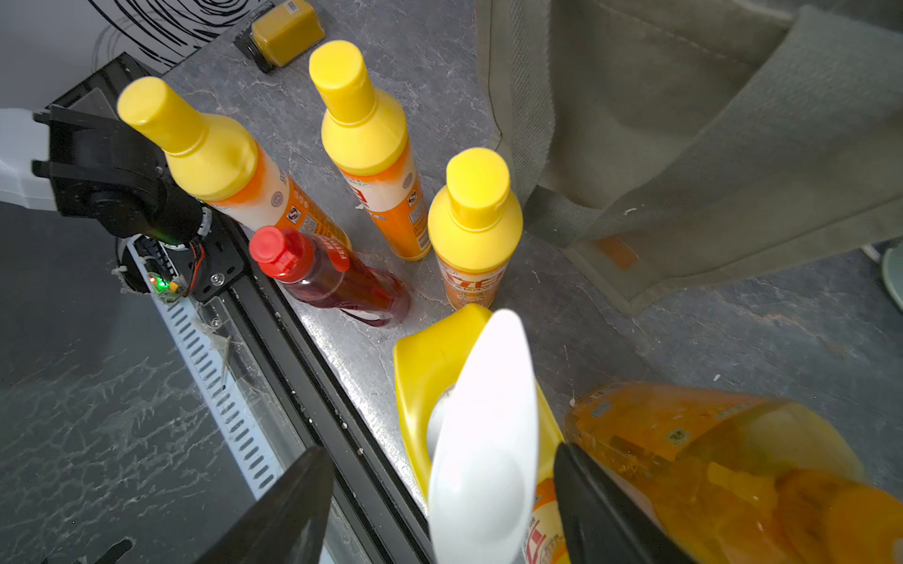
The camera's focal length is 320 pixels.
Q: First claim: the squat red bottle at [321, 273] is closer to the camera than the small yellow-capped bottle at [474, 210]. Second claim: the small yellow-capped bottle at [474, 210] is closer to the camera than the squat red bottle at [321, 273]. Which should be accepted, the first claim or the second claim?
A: The second claim
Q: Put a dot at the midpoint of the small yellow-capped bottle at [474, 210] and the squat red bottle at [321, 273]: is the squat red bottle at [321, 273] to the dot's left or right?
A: Left
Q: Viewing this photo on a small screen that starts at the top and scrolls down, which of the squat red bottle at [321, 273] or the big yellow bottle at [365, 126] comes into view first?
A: The big yellow bottle
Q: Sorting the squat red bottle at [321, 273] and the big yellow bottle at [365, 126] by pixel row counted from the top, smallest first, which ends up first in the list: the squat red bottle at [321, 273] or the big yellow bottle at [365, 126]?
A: The big yellow bottle
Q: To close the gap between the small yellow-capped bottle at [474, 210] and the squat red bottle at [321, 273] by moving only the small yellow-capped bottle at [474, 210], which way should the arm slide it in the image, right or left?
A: Left
